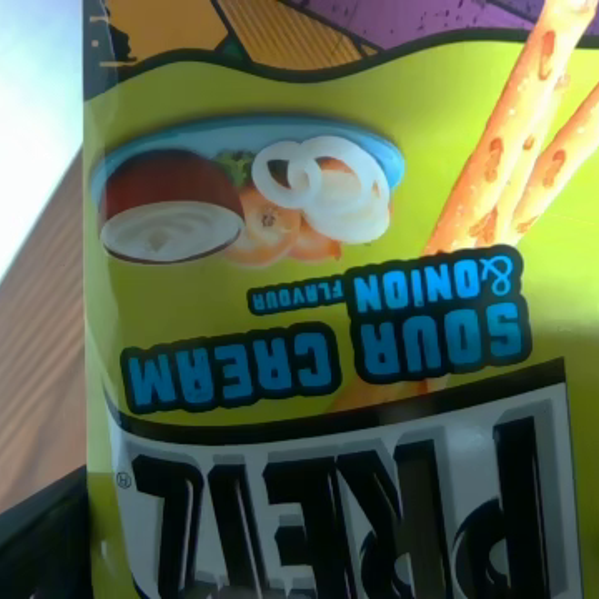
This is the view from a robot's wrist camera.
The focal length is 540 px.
<question>What's the offset between my fingertips and the biscuit-stick box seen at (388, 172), per axis of my own frame (centimetres)?</question>
<answer>Right by 1 cm; up by 6 cm; forward by 0 cm</answer>
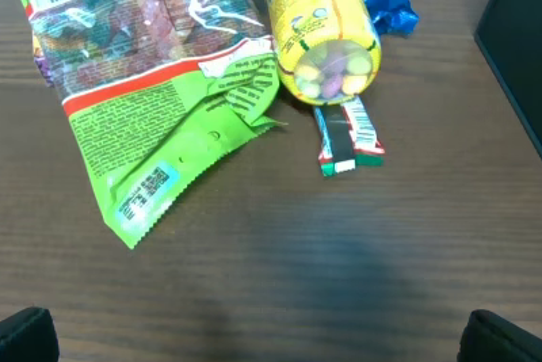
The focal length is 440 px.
<question>What's the offset between my fingertips and the green snack packet seen at (156, 39), per axis of my own frame (centimetres)?</question>
<answer>Left by 6 cm; up by 3 cm; forward by 20 cm</answer>
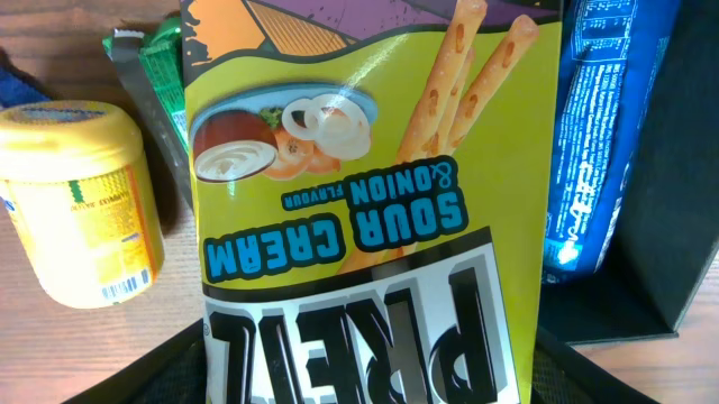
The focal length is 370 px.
<question>What's the offset between my fingertips and the yellow can, per axis of my own frame (centimetres)?</question>
<answer>Left by 12 cm; up by 1 cm; forward by 7 cm</answer>
